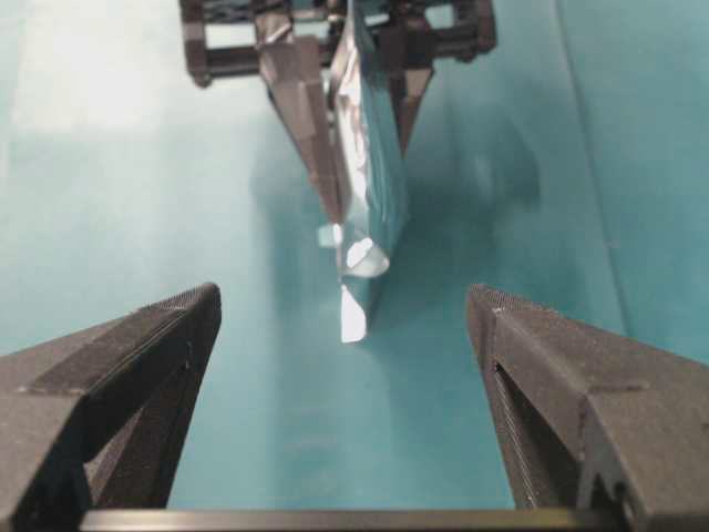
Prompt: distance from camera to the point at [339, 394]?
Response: 369 mm.

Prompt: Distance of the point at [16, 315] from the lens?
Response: 384 mm.

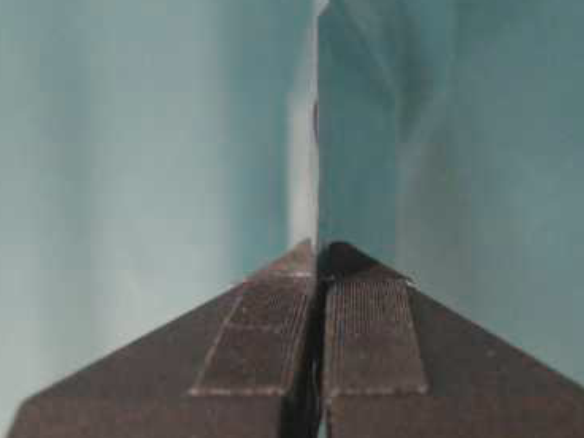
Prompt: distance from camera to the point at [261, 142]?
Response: 315 mm.

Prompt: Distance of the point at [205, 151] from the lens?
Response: 319 mm.

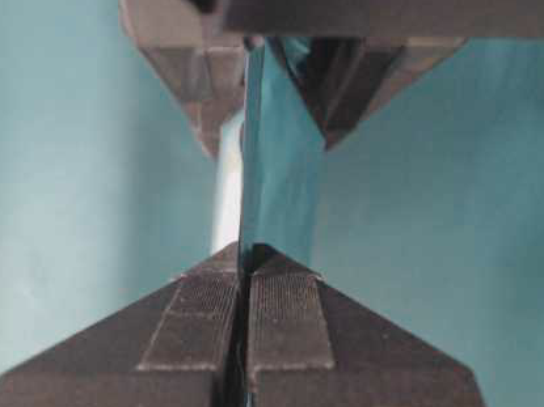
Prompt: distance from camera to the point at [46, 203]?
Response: 313 mm.

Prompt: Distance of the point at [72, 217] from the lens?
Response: 316 mm.

